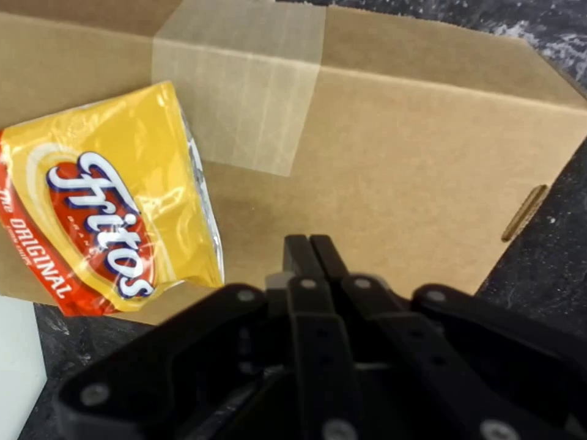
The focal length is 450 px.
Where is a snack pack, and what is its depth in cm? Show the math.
Location: (85, 175)
Edge pixels: (62, 112), (120, 310)
Apparent size = √((120 - 62)² + (310 - 112)²) = 206 px
Real size ≈ 11.2 cm
Distance from the camera = focal length × real size / apparent size = 450 × 11.2 / 206 = 24.5 cm
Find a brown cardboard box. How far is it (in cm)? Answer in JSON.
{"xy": [389, 127], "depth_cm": 20.9}
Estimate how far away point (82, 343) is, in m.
0.555
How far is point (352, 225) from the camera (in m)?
0.247
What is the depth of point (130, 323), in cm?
50.8
